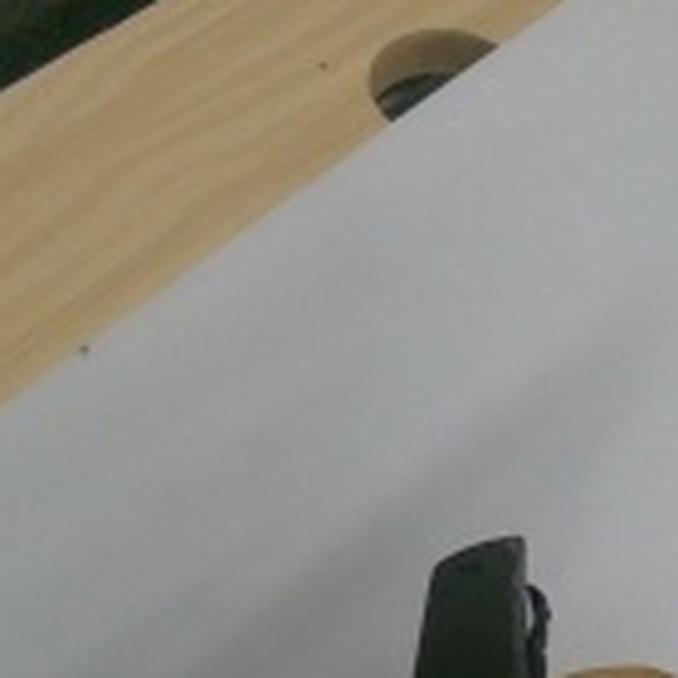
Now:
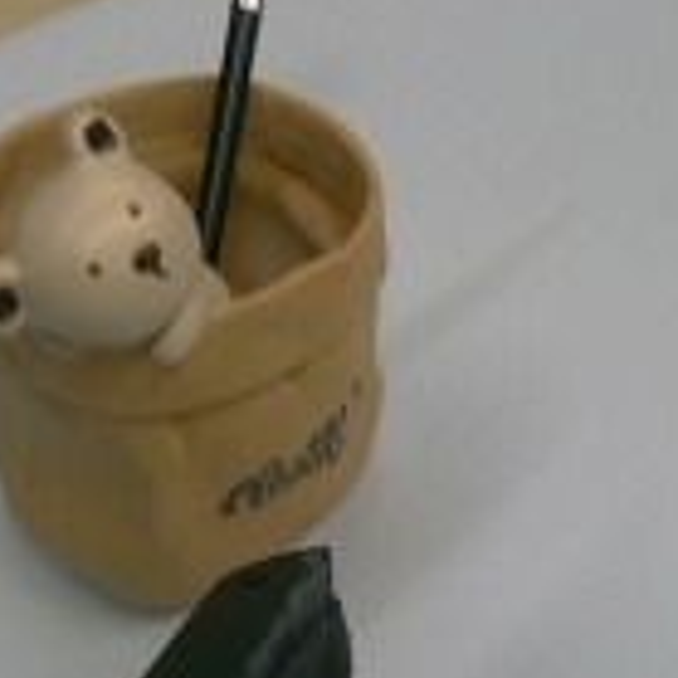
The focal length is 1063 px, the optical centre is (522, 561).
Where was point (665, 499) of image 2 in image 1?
out of view
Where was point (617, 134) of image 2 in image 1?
out of view
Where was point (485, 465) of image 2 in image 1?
out of view
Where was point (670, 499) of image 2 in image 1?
out of view
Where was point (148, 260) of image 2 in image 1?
out of view
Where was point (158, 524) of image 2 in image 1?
out of view
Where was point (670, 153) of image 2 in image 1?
out of view
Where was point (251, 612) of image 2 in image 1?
on the gripper
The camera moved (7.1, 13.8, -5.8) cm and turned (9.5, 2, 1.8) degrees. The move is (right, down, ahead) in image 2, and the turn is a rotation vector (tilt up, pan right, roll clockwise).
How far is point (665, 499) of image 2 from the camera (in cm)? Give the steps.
Same point in image 1: out of view, so can't triangulate
Estimated depth ≈ 27.0 cm
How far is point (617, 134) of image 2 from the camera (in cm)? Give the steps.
Same point in image 1: out of view, so can't triangulate
Estimated depth ≈ 35.3 cm
